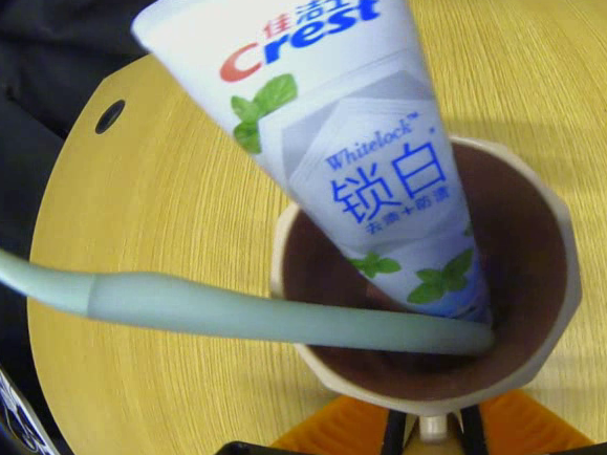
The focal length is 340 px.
Query: am i right that the point at x=605, y=122 is further from camera than the point at x=576, y=375
(yes/no)
Result: yes
Query: Quick one: depth of the point at x=595, y=80? Reply in plain English.
Result: The camera sees the point at x=595, y=80 at a depth of 20.6 cm.
Query: How much distance separates the camera from the point at x=545, y=70? Reply in plain English.
Result: Looking through the camera, the point at x=545, y=70 is about 22.9 cm away.
